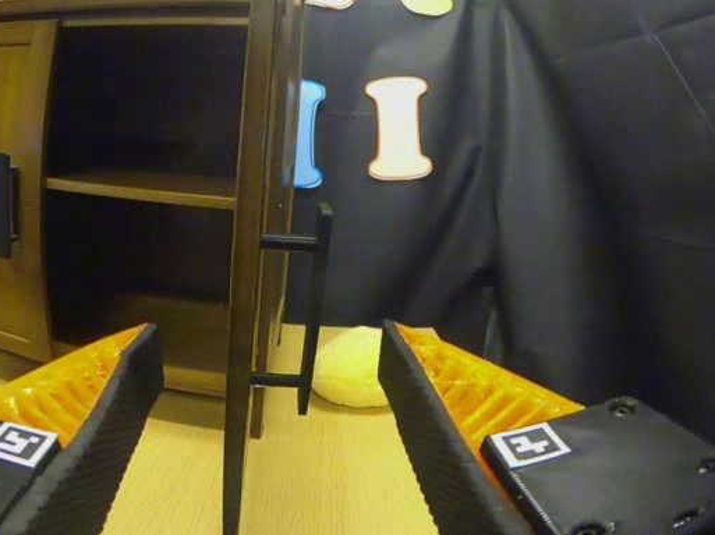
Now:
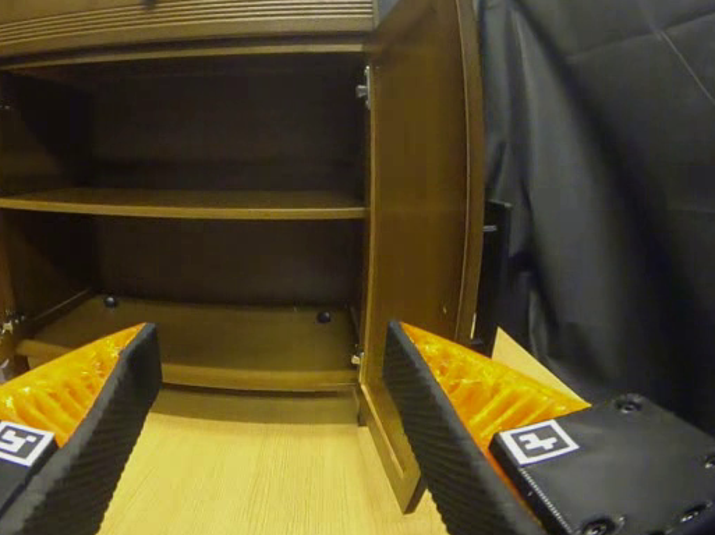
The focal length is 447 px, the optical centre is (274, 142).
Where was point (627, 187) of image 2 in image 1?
[604, 205]
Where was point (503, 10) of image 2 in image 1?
[492, 7]
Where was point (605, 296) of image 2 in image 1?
[568, 323]
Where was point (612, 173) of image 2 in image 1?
[588, 188]
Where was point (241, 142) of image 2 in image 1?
[178, 124]
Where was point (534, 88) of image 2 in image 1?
[514, 90]
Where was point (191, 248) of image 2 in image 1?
[125, 231]
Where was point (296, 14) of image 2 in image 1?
out of view
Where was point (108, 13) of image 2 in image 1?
out of view
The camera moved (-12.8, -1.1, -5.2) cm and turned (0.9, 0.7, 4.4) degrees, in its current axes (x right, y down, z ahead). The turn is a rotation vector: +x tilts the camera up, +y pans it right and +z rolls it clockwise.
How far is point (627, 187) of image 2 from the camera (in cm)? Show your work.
Same point in image 1: (604, 205)
Lens distortion: too large to triangulate
Depth ≈ 73.5 cm
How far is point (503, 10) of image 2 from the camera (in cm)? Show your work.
Same point in image 1: (492, 7)
Lens distortion: too large to triangulate
Depth ≈ 120.2 cm
